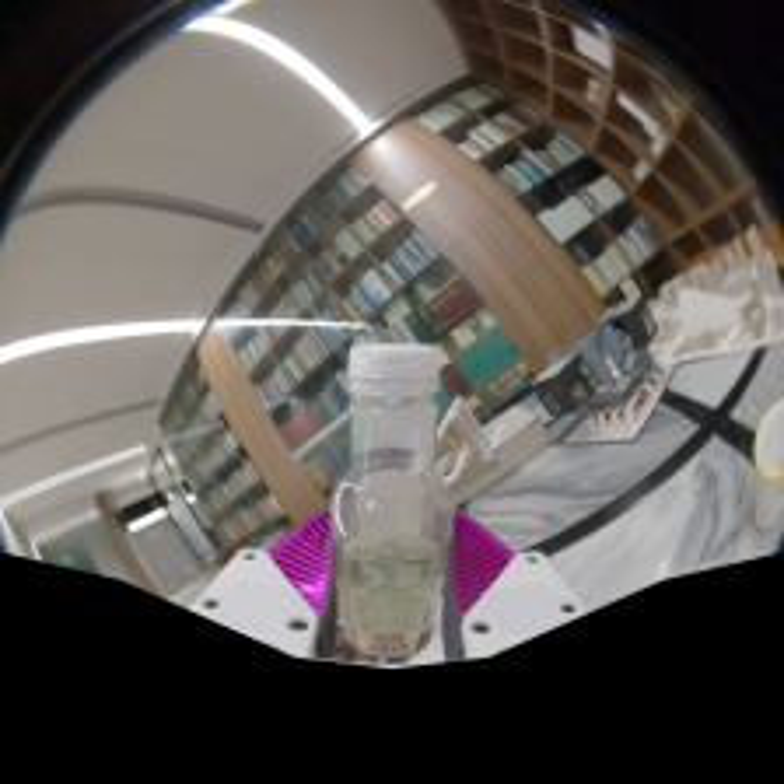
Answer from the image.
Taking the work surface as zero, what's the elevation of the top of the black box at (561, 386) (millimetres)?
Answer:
Its top is 184 millimeters up.
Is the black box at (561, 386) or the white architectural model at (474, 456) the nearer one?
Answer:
The black box is the nearer one.
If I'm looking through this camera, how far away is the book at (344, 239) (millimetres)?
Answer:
It's about 2418 millimeters away.
